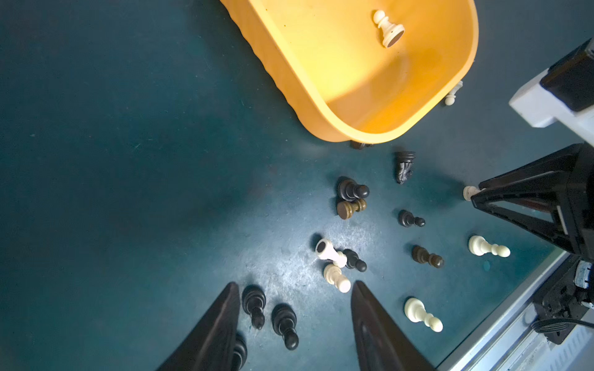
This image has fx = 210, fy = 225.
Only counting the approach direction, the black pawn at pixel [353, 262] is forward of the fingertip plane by 7.6 cm.
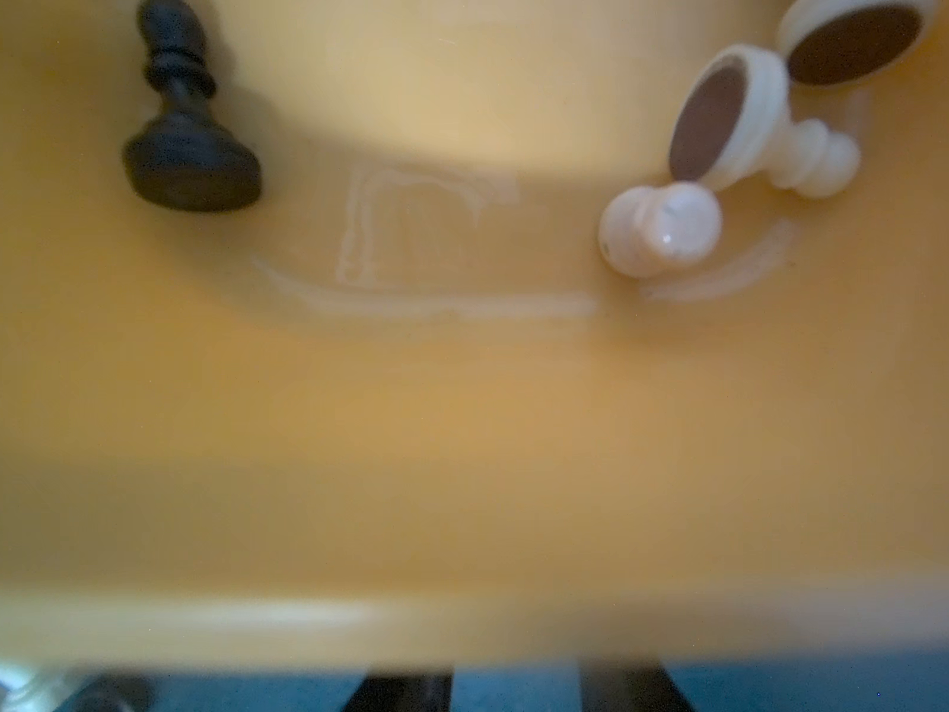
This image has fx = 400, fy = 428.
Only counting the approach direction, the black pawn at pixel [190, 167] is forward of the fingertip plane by 1.1 cm.
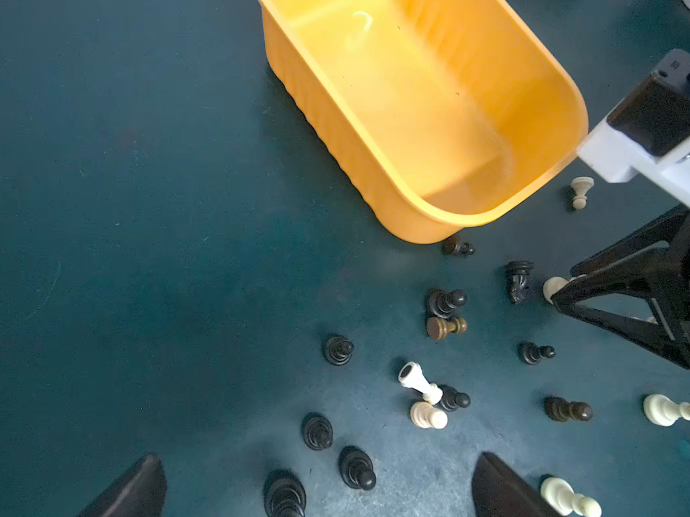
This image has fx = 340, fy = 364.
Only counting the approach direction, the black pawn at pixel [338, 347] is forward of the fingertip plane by 11.1 cm.
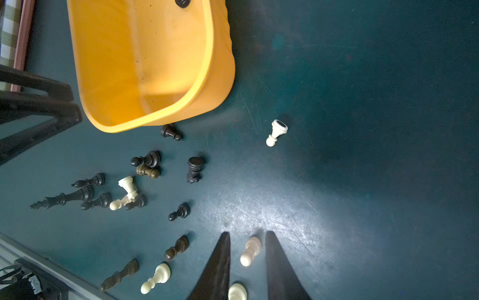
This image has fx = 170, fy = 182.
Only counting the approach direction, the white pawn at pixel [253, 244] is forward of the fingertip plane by 5.3 cm.
